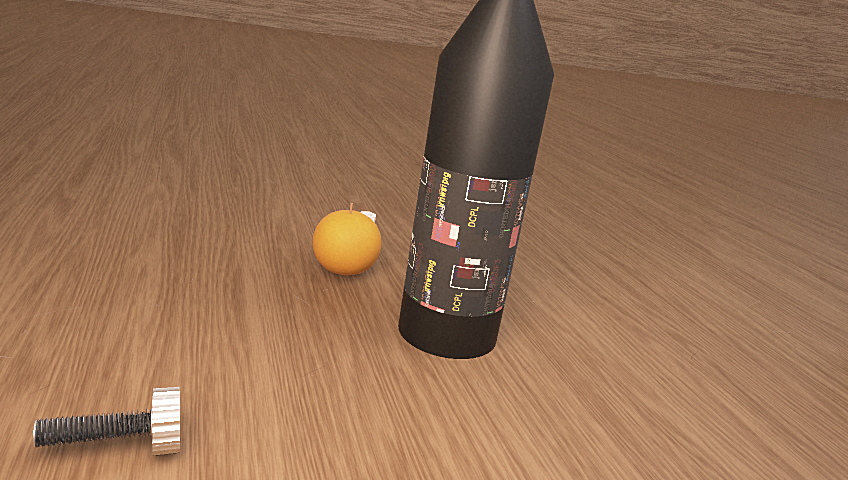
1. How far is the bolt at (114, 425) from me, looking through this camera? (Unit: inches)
14.3
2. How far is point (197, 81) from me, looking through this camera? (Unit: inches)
59.5
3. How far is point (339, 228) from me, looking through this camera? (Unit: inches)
24.2
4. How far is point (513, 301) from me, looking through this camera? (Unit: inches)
25.5
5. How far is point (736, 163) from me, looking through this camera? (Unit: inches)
61.4
